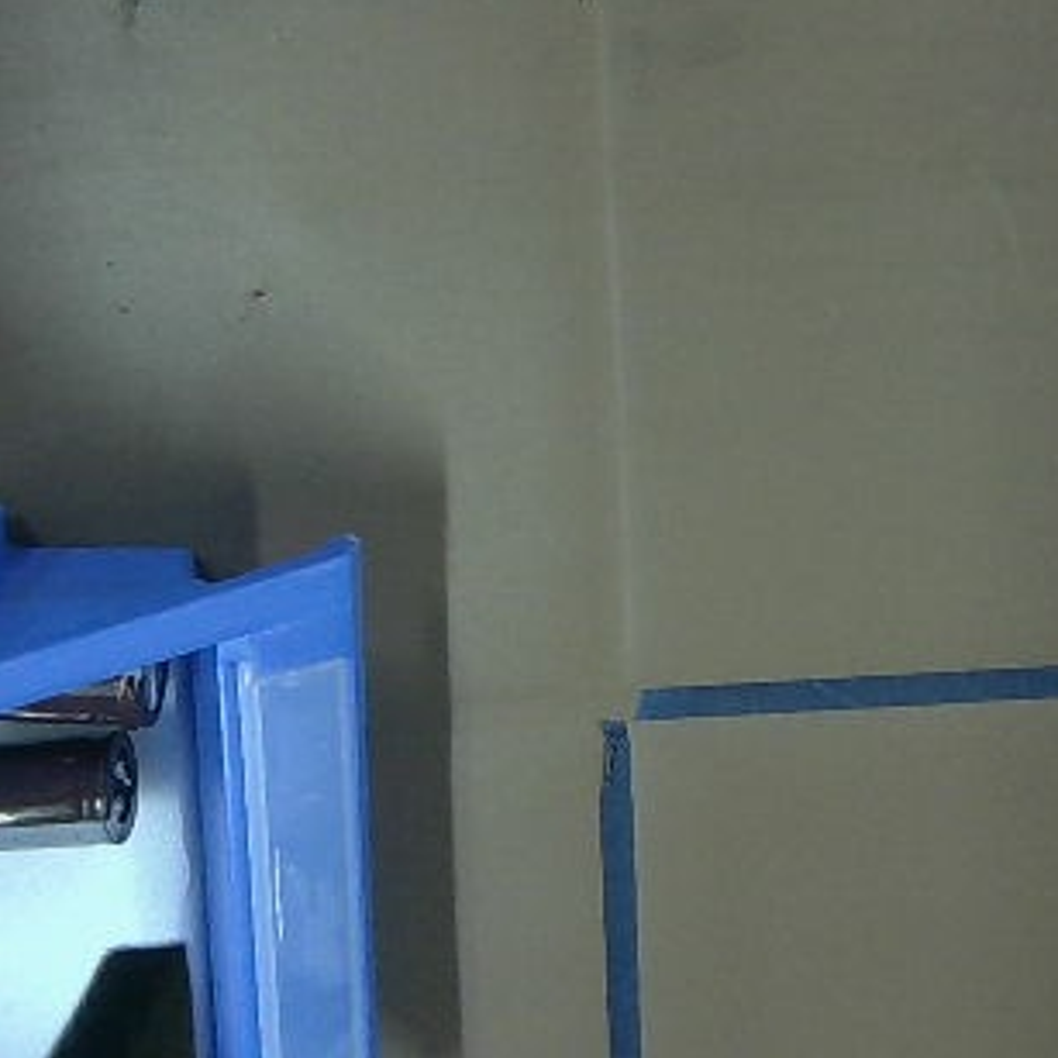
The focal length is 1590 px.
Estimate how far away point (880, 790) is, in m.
0.478
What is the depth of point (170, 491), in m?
0.451
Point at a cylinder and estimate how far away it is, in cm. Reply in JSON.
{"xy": [53, 794], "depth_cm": 42.1}
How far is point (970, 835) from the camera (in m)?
0.482
